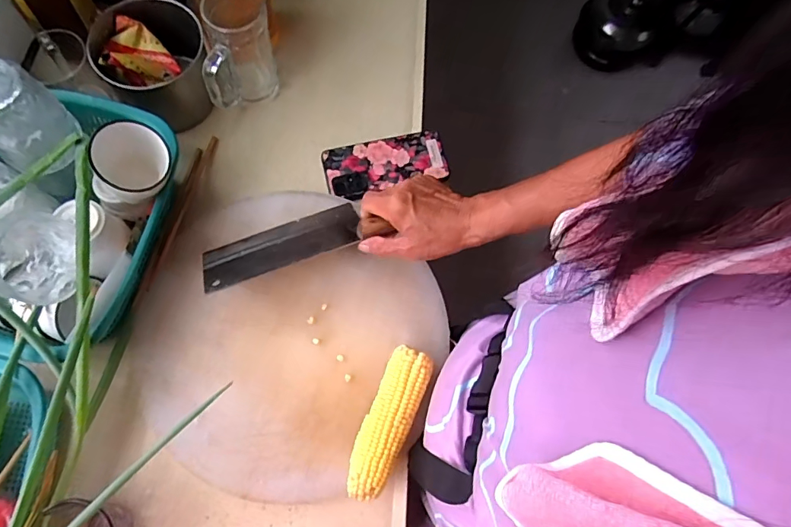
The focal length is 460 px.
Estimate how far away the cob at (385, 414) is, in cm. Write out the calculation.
Edges: (418, 351), (355, 499)
Physical span ≈ 17.4 cm
Apparent span = √((418 − 355)² + (499 − 351)²) = 161 px
Depth = focal length × physical span ÷ apparent span = 460 × 17.4 ÷ 161 = 49.7 cm
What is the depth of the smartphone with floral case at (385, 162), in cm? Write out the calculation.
Edges: (325, 179), (442, 150)
Physical span ≈ 16.4 cm
Apparent span = √((442 − 325)² + (179 − 150)²) = 121 px
Depth = focal length × physical span ÷ apparent span = 460 × 16.4 ÷ 121 = 62.3 cm
